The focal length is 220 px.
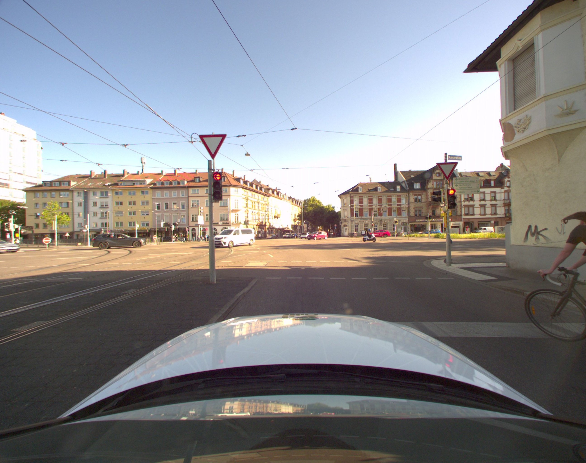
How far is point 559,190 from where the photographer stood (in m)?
6.13

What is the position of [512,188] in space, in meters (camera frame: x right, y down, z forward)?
(7.35, -1.41, 7.49)

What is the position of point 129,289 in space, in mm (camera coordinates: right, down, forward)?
(-4406, 1523, 5759)

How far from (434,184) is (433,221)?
966cm

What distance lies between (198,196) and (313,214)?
32.7 meters

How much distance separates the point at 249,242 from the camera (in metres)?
23.9

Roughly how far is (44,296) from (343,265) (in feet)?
29.9

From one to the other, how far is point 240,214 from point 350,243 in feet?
138

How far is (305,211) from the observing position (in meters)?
68.3

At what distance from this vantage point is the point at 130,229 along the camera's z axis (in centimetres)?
5843

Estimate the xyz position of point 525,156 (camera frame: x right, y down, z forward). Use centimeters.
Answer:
(716, -229, 689)

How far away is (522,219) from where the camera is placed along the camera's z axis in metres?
7.16

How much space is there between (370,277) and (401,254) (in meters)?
7.51

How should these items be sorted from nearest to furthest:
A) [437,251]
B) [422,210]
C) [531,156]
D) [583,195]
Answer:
[583,195] → [531,156] → [437,251] → [422,210]

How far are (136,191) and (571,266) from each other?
73231 mm

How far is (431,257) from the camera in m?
11.9

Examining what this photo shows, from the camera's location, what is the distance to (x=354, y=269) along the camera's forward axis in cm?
855

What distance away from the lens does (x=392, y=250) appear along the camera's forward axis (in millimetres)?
15589

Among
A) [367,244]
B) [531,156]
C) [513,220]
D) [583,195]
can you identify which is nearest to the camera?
[583,195]

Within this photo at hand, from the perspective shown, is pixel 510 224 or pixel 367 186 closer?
pixel 510 224

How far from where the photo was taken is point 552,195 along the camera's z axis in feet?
20.8

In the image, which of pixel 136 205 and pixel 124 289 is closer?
pixel 124 289

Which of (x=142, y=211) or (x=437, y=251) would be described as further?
(x=142, y=211)
